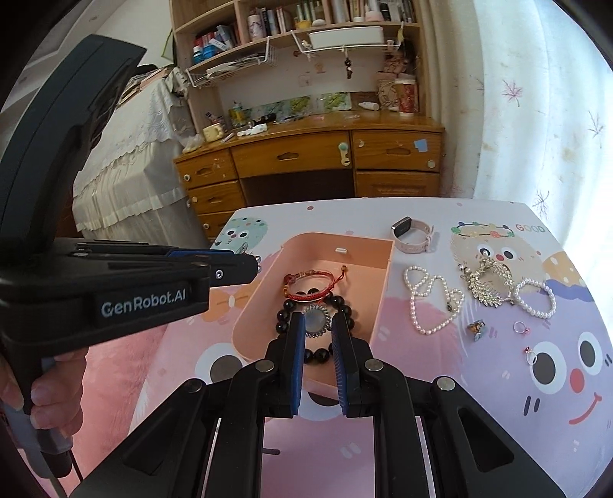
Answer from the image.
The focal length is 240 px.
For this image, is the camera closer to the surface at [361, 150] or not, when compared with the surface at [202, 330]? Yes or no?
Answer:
no
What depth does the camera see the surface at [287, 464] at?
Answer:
around 5.9 inches
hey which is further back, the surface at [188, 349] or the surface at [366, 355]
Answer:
the surface at [188, 349]
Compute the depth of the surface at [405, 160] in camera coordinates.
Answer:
around 30.2 inches
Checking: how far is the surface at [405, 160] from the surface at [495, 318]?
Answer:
around 28.2 inches
